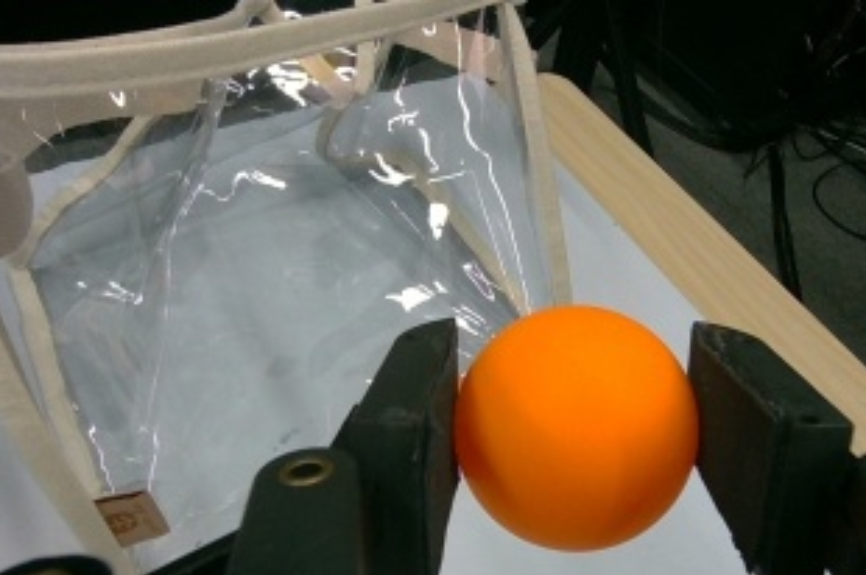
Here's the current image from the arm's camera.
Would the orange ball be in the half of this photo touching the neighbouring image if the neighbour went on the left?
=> no
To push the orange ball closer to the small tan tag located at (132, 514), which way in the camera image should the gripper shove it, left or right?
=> left
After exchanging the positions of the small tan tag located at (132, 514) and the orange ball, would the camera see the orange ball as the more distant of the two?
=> yes
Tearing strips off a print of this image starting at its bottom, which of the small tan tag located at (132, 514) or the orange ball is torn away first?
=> the small tan tag
